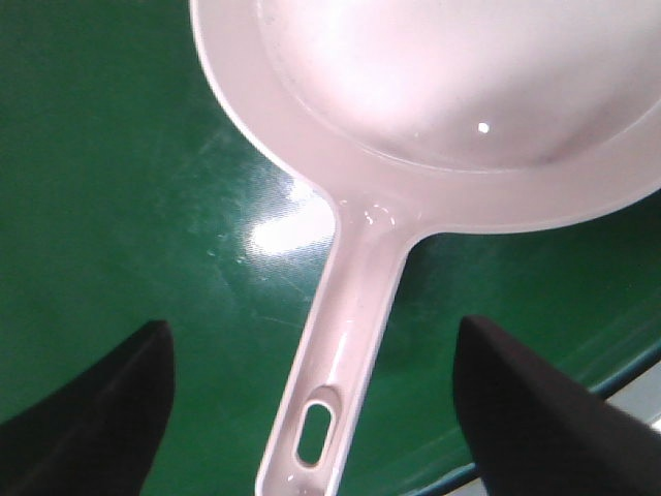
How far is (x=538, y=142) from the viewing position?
228 millimetres

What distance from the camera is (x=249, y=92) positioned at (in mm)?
216

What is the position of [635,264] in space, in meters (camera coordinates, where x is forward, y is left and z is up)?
(0.230, -0.143, -0.018)

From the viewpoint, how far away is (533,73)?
0.22 meters

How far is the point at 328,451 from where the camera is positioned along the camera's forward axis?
0.20 meters

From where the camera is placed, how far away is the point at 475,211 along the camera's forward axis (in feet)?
0.65

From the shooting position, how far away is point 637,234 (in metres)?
0.23

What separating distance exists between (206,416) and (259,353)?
6.2 cm

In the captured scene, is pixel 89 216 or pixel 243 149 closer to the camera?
pixel 243 149

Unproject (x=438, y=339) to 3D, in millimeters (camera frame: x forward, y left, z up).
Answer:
(267, -64, -60)

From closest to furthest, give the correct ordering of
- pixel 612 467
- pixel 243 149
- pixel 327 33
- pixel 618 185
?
pixel 612 467, pixel 618 185, pixel 327 33, pixel 243 149

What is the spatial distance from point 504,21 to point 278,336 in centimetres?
19.9

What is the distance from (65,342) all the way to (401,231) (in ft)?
0.87

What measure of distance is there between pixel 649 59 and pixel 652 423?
0.513 ft

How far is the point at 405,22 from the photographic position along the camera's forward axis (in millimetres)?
234

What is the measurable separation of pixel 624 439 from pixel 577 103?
0.19m

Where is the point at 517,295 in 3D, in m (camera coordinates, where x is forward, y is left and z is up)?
(0.249, -0.098, -0.034)

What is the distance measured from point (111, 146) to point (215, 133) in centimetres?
6.9

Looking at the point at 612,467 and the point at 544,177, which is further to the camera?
the point at 544,177

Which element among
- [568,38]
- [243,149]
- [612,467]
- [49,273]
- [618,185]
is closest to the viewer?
[612,467]

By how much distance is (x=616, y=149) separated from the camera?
210mm

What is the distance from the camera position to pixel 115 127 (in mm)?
299

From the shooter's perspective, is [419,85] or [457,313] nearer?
[419,85]
